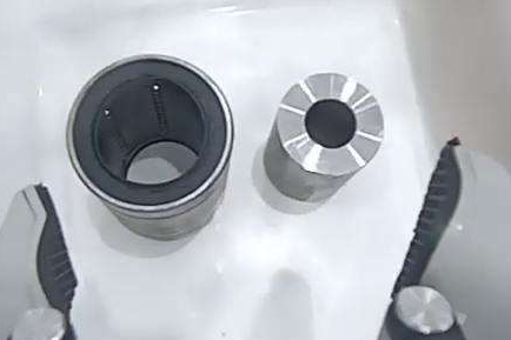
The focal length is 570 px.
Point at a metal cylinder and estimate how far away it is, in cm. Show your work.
Pixel: (331, 126)
Edge pixels: (281, 99), (355, 173)
Size in pixels = √((355 − 281)² + (173 − 99)²) = 105 px
Actual size ≈ 3.7 cm
Distance = focal length × actual size / size in pixels = 570 × 3.7 / 105 = 20.1 cm
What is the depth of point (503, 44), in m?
0.19
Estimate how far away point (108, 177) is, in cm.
17.0
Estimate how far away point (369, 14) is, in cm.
26.1
